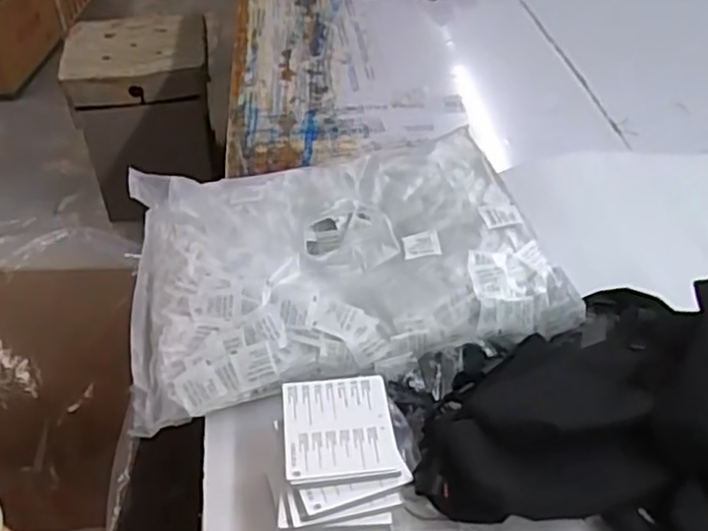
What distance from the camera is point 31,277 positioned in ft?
3.610

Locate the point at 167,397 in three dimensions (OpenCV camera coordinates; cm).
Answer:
(-18.3, 13.0, 68.9)

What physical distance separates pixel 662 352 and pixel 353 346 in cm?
29.2

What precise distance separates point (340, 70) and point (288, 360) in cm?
84.2

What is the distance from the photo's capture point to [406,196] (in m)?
0.881

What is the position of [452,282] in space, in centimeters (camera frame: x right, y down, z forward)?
(10.3, 1.8, 73.9)

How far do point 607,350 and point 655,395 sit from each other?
7.0 centimetres

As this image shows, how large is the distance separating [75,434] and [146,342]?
0.479 metres

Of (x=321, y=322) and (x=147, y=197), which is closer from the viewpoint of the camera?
(x=321, y=322)

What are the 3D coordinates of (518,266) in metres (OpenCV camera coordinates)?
(0.176, 0.002, 0.761)

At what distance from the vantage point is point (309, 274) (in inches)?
29.23

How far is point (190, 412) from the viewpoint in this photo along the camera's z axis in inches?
26.80

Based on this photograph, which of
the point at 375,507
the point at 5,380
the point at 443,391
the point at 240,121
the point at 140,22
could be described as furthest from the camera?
the point at 140,22

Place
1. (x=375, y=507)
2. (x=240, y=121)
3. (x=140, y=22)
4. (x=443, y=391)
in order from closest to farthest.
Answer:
(x=375, y=507), (x=443, y=391), (x=240, y=121), (x=140, y=22)

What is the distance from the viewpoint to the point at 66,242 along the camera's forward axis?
3.805 ft

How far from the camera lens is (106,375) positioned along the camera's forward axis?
1.138 m

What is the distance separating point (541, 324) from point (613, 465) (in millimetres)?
199

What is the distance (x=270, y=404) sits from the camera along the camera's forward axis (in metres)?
0.696

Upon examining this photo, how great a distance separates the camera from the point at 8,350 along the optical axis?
108.3cm

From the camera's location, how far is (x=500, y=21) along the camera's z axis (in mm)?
1486

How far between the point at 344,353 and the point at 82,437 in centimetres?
66.0

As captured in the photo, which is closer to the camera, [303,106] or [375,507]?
[375,507]

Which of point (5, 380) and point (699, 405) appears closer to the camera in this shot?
point (699, 405)
